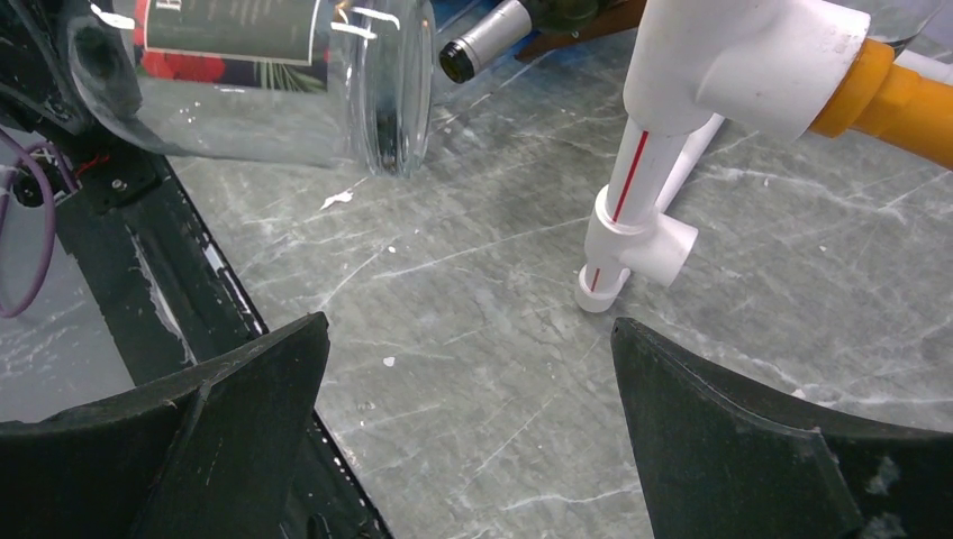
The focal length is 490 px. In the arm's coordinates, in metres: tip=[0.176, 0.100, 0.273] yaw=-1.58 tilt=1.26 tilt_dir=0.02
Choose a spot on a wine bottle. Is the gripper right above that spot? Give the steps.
Wine bottle: pixel (488, 39)
Going straight down, the gripper lands at: (513, 414)
Offset right in the picture ~ -0.003 m
Offset up in the picture ~ 0.239 m
Picture right, in the arm's axes = (cos(yaw), sin(yaw)) = (cos(-1.58), sin(-1.58)) = (-0.009, -1.000)
Picture up, in the arm's axes = (-sin(yaw), cos(yaw)) = (1.000, -0.009)
Move = offset right * picture right + offset up * picture up = -0.003 * (-0.009, -1.000) + 0.239 * (1.000, -0.009) = (0.239, 0.001) m
Target = tip + move = (0.176, 0.100) + (0.239, 0.001) = (0.415, 0.101) m
Distance to move = sqrt(0.239**2 + 0.001**2) = 0.239 m
Lined up (within 0.02 m)? 0.239 >= 0.02, so no
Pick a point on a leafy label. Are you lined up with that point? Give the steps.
Leafy label: pixel (260, 30)
Going straight down, the gripper lands at: (513, 414)
Offset right in the picture ~ -0.085 m
Offset up in the picture ~ 0.123 m
Picture right, in the arm's axes = (cos(yaw), sin(yaw)) = (cos(-1.58), sin(-1.58)) = (-0.009, -1.000)
Picture up, in the arm's axes = (-sin(yaw), cos(yaw)) = (1.000, -0.009)
Move = offset right * picture right + offset up * picture up = -0.085 * (-0.009, -1.000) + 0.123 * (1.000, -0.009) = (0.124, 0.084) m
Target = tip + move = (0.176, 0.100) + (0.124, 0.084) = (0.300, 0.184) m
Distance to move = sqrt(0.124**2 + 0.084**2) = 0.150 m
Lined up (within 0.02 m)? 0.150 >= 0.02, so no
